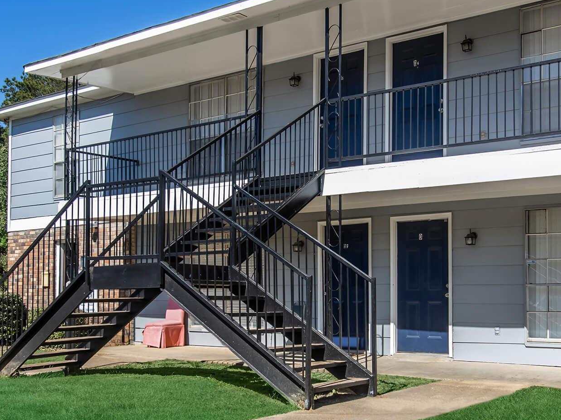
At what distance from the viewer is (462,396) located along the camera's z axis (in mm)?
8197

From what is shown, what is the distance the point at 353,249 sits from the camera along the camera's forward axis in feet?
43.2

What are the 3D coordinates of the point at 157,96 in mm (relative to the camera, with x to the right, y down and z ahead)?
(-2536, -2378, 16843)

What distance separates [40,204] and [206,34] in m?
8.79

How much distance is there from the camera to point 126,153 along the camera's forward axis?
16919 mm

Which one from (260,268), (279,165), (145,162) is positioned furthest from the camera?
(145,162)

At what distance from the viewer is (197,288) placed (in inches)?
380

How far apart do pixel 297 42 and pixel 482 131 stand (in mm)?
3735

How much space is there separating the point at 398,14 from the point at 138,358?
7.07 metres

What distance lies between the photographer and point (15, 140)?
821 inches

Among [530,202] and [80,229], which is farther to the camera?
[80,229]

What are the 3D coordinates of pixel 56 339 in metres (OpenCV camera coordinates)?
(-3.26, 1.90, 12.25)

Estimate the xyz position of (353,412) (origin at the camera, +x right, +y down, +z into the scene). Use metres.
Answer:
(0.69, 1.90, 7.46)

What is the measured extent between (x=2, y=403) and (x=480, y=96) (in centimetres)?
704

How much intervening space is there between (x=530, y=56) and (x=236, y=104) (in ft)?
20.6

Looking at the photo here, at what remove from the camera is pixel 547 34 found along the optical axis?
10.6 m

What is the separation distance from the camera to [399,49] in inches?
491

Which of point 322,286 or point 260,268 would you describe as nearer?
point 260,268

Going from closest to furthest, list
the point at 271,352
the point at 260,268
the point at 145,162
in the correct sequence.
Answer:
the point at 271,352 → the point at 260,268 → the point at 145,162

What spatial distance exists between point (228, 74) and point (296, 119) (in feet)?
13.6

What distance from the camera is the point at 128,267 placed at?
34.3ft

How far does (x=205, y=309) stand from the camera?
9274mm
